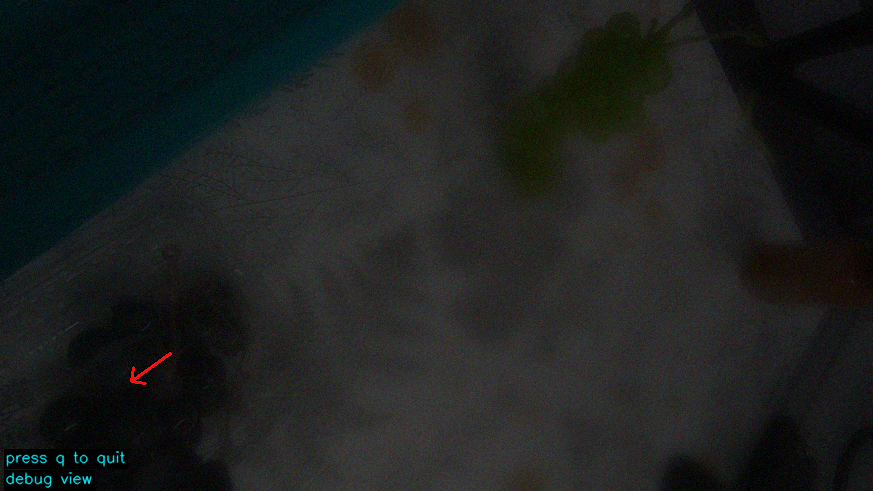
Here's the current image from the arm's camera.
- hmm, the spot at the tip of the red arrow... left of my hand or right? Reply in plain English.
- That's left.
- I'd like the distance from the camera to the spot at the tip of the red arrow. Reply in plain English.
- I'd estimate 18.1 centimetres.
